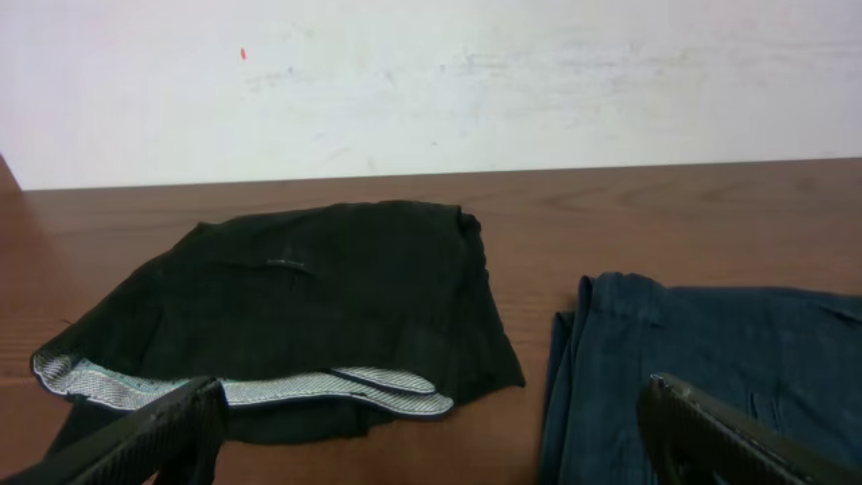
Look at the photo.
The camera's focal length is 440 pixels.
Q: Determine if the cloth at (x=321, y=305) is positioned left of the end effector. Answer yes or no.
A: Yes.
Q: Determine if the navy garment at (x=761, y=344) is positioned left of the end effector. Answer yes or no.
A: No.
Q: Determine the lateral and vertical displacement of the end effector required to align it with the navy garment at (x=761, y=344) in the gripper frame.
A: Right by 21.1 cm, down by 10.9 cm.
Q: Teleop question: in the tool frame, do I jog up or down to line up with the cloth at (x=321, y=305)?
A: Down.
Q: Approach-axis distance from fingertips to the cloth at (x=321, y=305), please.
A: 17.3 cm.
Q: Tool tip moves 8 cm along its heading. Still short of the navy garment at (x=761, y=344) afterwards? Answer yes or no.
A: Yes.
